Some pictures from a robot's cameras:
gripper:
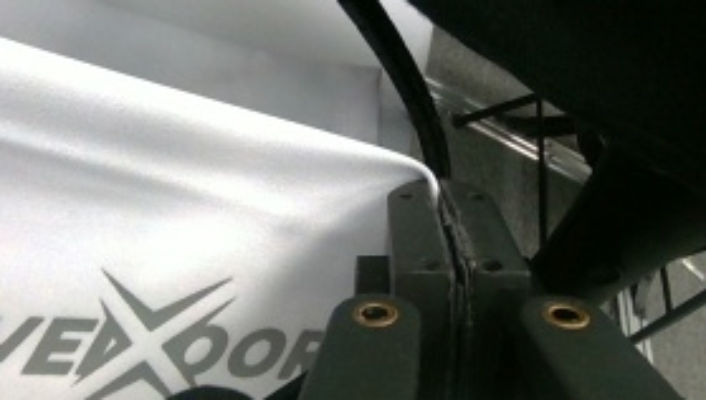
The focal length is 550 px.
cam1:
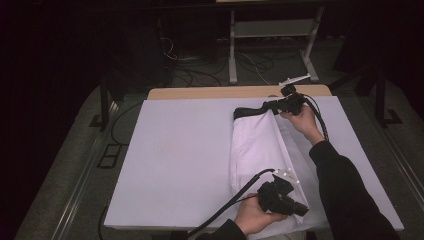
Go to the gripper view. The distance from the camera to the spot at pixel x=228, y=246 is 160 mm.
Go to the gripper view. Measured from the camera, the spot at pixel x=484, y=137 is 1310 mm away.
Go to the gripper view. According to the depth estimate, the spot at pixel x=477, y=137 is 1301 mm from the camera.
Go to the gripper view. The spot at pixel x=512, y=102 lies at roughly 1257 mm from the camera.
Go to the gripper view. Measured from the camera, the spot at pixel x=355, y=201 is 161 mm away.
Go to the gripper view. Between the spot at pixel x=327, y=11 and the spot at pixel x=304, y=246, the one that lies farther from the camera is the spot at pixel x=327, y=11.
